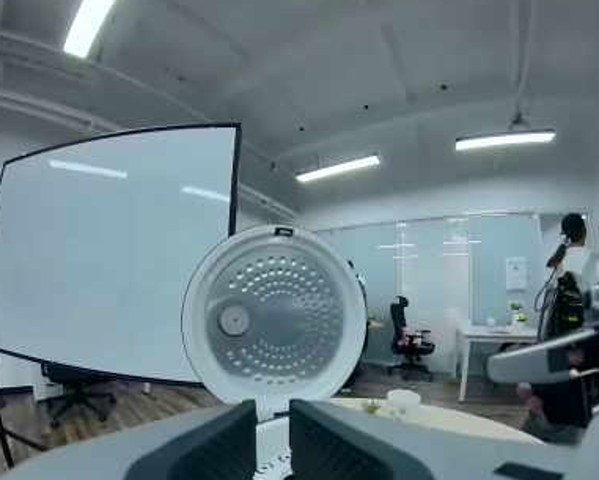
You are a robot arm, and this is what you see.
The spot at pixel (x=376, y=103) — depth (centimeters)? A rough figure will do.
Estimated at 321 centimeters.

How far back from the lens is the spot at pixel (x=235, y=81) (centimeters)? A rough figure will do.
Close to 279 centimeters.

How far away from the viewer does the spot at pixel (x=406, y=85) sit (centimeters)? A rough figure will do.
Roughly 285 centimeters.

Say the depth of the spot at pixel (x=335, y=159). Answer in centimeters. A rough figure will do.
About 427 centimeters from the camera.

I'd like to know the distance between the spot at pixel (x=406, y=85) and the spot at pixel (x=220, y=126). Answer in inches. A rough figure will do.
Estimated: 123 inches.

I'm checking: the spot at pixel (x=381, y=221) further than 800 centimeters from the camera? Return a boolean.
False

